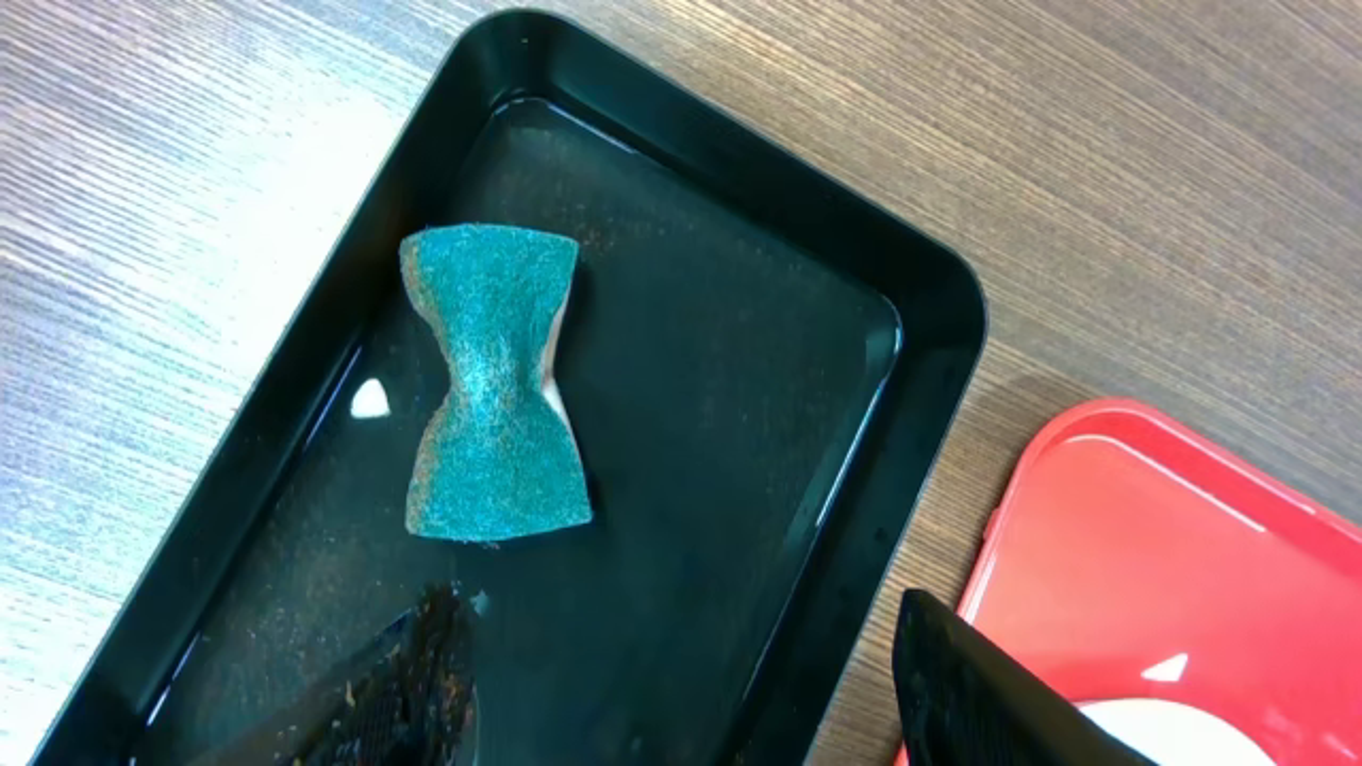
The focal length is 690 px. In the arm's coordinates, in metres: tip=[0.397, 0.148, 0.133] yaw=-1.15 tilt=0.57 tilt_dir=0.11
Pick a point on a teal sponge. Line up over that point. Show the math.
Teal sponge: at (496, 405)
Where the gripper would land: (596, 515)
Offset right in the image ≈ -0.031 m
Offset up in the image ≈ 0.036 m
Image right, in the arm's axes = (cos(yaw), sin(yaw)) = (cos(-1.15), sin(-1.15)) = (0.408, -0.913)
Image up, in the arm's axes = (-sin(yaw), cos(yaw)) = (0.913, 0.408)
Move = offset right × image right + offset up × image up = -0.031 × (0.408, -0.913) + 0.036 × (0.913, 0.408) = (0.020, 0.043) m
Target = tip + move = (0.397, 0.148) + (0.020, 0.043) = (0.417, 0.191) m
Distance to move = √(0.020² + 0.043²) = 0.047 m
Lined up to begin with (within 0.02 m)? 0.047 ≥ 0.02, so no
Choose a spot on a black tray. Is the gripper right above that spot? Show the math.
Black tray: at (935, 320)
Where the gripper would land: (596, 515)
Offset right in the image ≈ 0.116 m
Offset up in the image ≈ 0.070 m
Image right, in the arm's axes = (cos(yaw), sin(yaw)) = (cos(-1.15), sin(-1.15)) = (0.408, -0.913)
Image up, in the arm's axes = (-sin(yaw), cos(yaw)) = (0.913, 0.408)
Move = offset right × image right + offset up × image up = 0.116 × (0.408, -0.913) + 0.070 × (0.913, 0.408) = (0.111, -0.077) m
Target = tip + move = (0.397, 0.148) + (0.111, -0.077) = (0.508, 0.071) m
Distance to move = √(0.111² + (-0.077)²) = 0.135 m
Lined up (within 0.02 m)? 0.135 ≥ 0.02, so no
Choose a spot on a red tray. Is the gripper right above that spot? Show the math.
Red tray: at (1163, 556)
Where the gripper would land: (596, 515)
Offset right in the image ≈ 0.232 m
Offset up in the image ≈ -0.020 m
Image right, in the arm's axes = (cos(yaw), sin(yaw)) = (cos(-1.15), sin(-1.15)) = (0.408, -0.913)
Image up, in the arm's axes = (-sin(yaw), cos(yaw)) = (0.913, 0.408)
Move = offset right × image right + offset up × image up = 0.232 × (0.408, -0.913) + (-0.020) × (0.913, 0.408) = (0.076, -0.220) m
Target = tip + move = (0.397, 0.148) + (0.076, -0.220) = (0.473, -0.072) m
Distance to move = √(0.076² + (-0.220)²) = 0.233 m
Lined up (within 0.02 m)? 0.233 ≥ 0.02, so no
